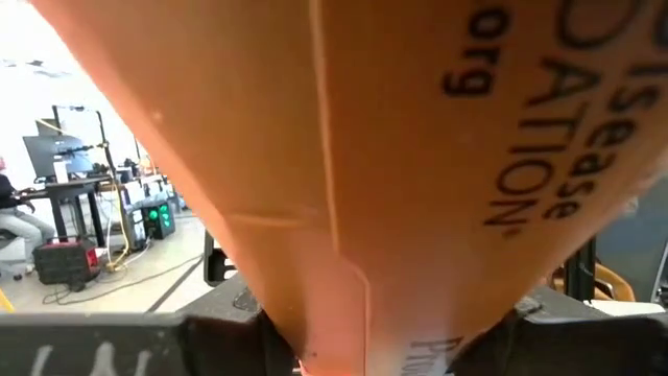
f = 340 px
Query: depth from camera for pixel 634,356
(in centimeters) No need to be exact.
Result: 4 cm.
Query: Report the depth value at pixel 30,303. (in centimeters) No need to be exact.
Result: 292 cm.
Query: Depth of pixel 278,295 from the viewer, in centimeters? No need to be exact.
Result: 6 cm.
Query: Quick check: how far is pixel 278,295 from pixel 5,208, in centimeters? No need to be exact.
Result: 442 cm.
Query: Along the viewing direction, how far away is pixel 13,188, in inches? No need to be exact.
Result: 129 in.
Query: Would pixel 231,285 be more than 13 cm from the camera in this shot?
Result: No.
